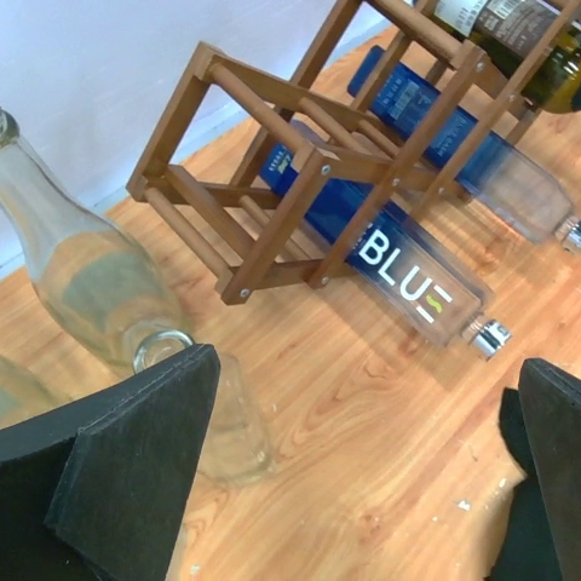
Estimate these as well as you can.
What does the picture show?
A gripper's dark fingers are near a wooden rack holding bottles, with clear glass bottles standing to the left.

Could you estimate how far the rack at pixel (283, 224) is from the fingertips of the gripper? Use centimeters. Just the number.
20.7

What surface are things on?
They are on a light brown wood-look surface.

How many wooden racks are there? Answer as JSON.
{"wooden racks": 1}

